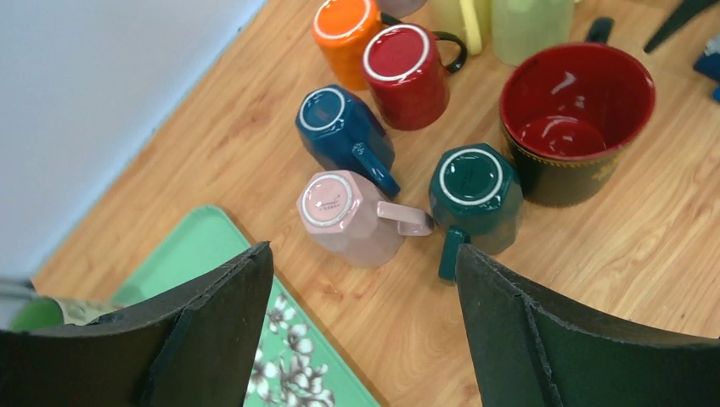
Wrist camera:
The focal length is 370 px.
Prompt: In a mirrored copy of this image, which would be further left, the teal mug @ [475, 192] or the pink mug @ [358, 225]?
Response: the teal mug

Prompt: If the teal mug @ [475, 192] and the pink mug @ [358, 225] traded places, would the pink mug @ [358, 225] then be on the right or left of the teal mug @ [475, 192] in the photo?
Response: right

